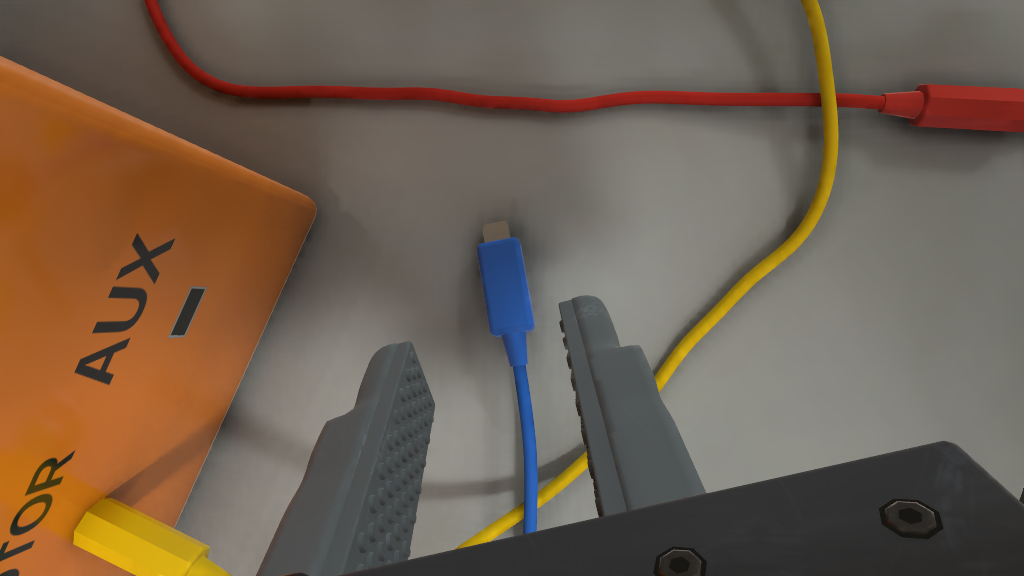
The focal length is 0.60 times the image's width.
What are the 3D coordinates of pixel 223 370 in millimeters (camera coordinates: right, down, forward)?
(-90, 26, 193)

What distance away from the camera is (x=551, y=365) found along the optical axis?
0.660 feet

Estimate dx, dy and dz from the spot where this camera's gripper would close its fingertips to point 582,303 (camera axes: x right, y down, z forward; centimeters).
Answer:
(2.1, -1.3, -1.2)

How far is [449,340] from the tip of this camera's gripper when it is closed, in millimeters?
52

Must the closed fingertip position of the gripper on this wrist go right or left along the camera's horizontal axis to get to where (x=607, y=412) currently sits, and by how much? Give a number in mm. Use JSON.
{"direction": "right", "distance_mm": 20}

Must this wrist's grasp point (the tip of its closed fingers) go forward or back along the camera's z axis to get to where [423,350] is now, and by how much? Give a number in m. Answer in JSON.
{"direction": "forward", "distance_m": 0.051}

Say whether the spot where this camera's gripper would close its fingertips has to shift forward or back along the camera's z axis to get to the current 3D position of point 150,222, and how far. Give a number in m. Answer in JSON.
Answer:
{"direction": "back", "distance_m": 0.020}

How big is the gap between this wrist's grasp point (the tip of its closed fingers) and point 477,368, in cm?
5.0

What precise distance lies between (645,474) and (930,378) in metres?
0.150

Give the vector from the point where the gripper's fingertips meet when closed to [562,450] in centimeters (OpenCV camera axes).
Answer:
(2.1, 3.6, 4.5)

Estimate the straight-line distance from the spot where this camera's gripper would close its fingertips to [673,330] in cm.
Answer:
7.0

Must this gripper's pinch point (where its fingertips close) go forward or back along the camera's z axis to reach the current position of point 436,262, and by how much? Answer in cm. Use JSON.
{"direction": "forward", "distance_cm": 5.1}

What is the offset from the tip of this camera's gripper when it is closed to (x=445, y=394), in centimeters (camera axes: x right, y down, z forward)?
(-1.8, 1.8, 4.9)

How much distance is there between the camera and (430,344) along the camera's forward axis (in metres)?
0.206

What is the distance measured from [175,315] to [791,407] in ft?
0.587

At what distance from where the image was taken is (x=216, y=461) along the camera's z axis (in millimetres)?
211

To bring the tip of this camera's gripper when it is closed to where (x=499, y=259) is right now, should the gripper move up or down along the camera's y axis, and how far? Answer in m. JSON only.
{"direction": "up", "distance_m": 0.026}

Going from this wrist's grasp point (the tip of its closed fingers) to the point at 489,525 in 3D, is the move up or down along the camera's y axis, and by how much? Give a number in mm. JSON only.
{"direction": "down", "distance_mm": 55}

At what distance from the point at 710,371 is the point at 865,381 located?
0.047 meters

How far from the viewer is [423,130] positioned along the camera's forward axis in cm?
20.9
